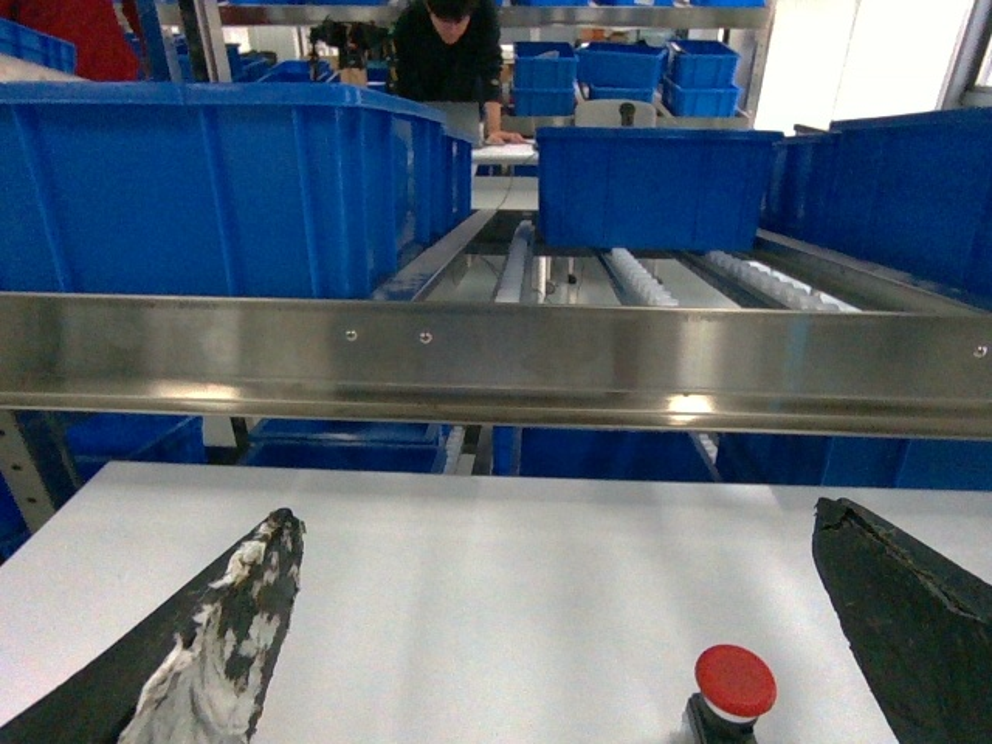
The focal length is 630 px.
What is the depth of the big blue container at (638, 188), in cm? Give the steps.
Actual size ~ 31.7 cm
Opposite edges: (540, 187), (763, 191)
Size in pixels = sqrt((763 - 540)**2 + (191 - 187)**2) = 223 px
Distance from the camera = focal length * actual size / size in pixels = 630 * 31.7 / 223 = 89.6 cm
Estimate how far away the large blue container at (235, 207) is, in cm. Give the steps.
Actual size ~ 14.6 cm
Opposite edges: (235, 86), (235, 295)
Size in pixels = 295 - 86 = 209 px
Distance from the camera = focal length * actual size / size in pixels = 630 * 14.6 / 209 = 44.0 cm
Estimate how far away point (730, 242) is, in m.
0.92
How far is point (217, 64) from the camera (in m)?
1.09
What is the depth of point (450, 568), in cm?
47.0
